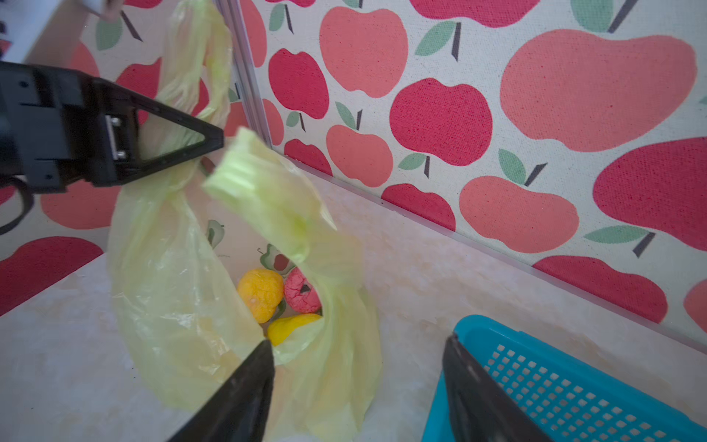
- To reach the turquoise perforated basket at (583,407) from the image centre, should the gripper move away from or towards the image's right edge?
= towards
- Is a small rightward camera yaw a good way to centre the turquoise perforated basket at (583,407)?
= yes
